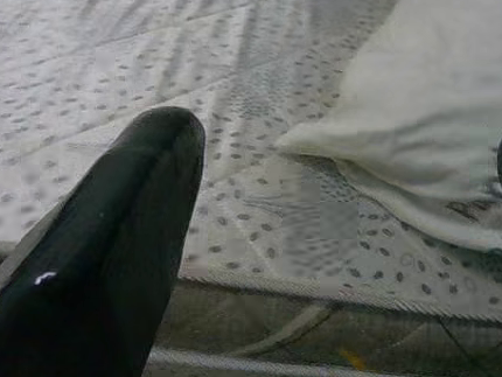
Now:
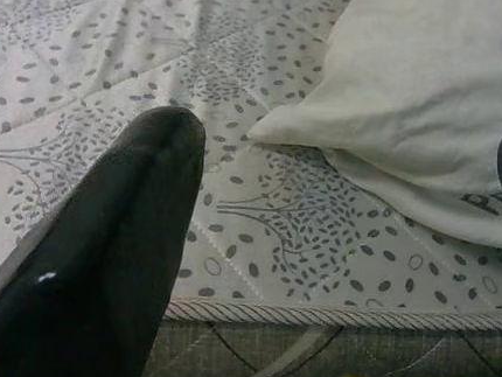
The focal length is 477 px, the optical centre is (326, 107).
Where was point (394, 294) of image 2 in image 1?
[385, 283]
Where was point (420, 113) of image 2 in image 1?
[413, 132]
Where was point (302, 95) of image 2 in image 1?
[321, 116]
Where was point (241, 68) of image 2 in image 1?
[272, 91]
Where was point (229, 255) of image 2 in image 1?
[252, 238]
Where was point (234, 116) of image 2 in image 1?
[263, 129]
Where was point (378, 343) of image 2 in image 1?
[369, 321]
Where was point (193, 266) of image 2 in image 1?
[223, 245]
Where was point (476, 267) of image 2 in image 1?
[460, 269]
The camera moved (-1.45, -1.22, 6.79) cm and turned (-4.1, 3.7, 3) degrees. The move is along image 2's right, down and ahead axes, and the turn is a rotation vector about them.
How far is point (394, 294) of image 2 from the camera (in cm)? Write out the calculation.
Same point in image 1: (385, 283)
Lens distortion: small
Corrected for the turn = (385, 283) rotated by (4.1, -3.7, -3) degrees = (361, 242)
Disparity in y = 242 - 294 = -52 px
Pixels from centre = 242 - 107 = 135 px
Depth = (focal length · move down - pixels from centre · move ahead) / disparity = (477 · (-1.22) - 135 · 6.79) / (-52) = (-581.94 - 916.65) / (-52) = -1498.59 / (-52) = 28.8 cm
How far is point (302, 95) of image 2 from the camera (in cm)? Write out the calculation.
Same point in image 1: (321, 116)
Lens distortion: small
Corrected for the turn = (321, 116) rotated by (4.1, -3.7, -3) degrees = (290, 83)
Disparity in x = 290 - 302 = -12 px
Pixels from centre = 290 - 326 = -36 px
Depth = (focal length · move right - pixels from centre · move ahead) / disparity = (477 · (-1.45) - (-36) · 6.79) / (-12) = (-691.65 - (-244.44)) / (-12) = -447.21 / (-12) = 37.3 cm
